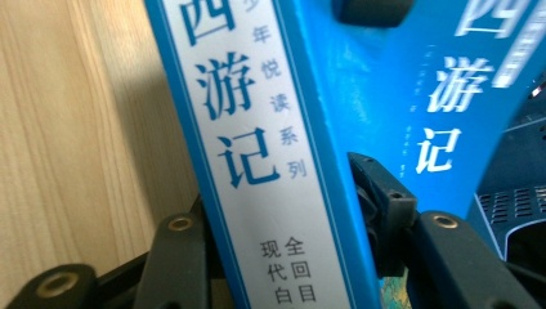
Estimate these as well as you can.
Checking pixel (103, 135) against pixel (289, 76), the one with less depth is pixel (289, 76).
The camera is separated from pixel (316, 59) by 7 cm.
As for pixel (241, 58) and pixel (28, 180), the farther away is pixel (28, 180).
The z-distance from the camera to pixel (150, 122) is 14 cm.
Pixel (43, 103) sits 11 cm from the camera.
